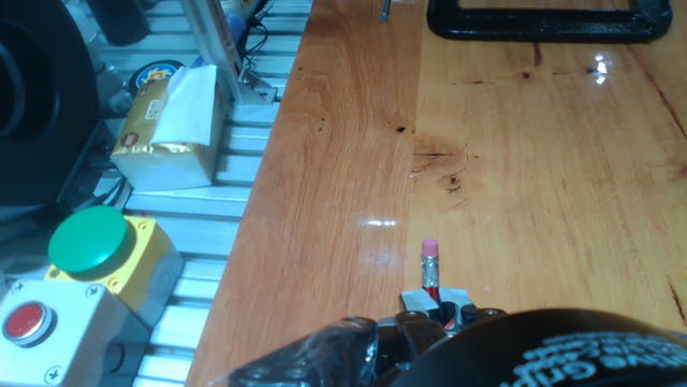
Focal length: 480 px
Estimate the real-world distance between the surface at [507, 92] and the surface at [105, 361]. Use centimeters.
47.3 centimeters
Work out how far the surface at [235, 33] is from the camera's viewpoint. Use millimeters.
657 millimeters
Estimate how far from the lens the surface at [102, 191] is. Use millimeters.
498 millimeters
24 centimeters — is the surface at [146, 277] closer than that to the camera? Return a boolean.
false
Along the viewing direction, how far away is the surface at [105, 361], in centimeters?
35.5 centimeters
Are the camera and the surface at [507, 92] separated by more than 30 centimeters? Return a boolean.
true
